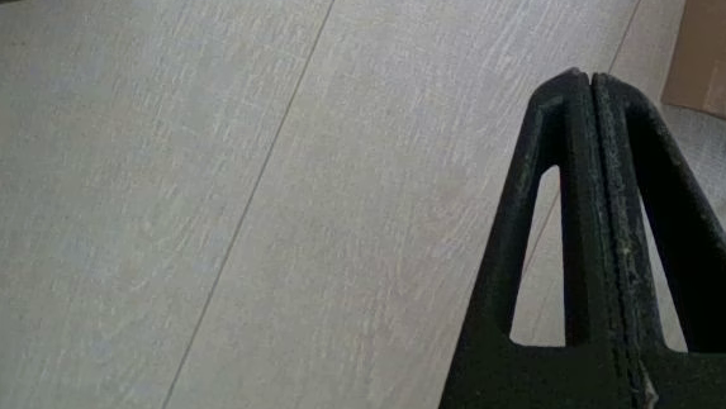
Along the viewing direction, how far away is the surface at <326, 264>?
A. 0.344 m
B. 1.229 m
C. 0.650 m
C.
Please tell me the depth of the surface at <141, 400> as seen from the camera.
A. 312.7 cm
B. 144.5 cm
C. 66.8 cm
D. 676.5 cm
C.
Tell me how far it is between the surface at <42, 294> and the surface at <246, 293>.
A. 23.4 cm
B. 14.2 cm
B.
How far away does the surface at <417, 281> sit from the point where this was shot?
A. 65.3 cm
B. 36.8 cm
A.
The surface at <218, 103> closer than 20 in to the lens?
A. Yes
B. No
B.
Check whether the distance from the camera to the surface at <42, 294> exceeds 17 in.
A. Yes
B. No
A.
